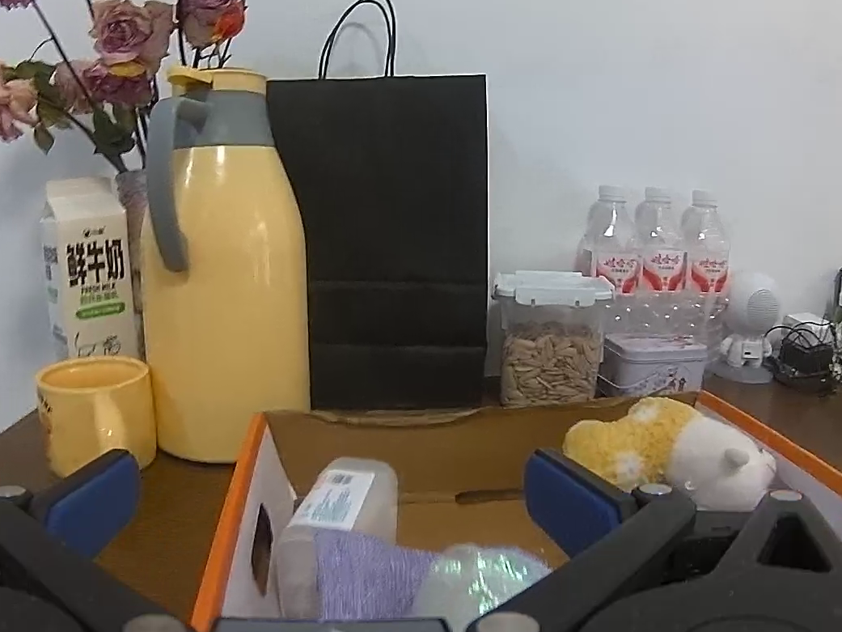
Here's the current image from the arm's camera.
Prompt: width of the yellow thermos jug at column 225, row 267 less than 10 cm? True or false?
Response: False.

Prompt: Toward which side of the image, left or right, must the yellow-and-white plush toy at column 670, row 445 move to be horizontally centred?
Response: Left.

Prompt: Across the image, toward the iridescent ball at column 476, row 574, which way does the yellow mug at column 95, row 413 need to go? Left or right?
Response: Right.

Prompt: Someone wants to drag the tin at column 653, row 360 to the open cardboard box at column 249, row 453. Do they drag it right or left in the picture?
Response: Left.

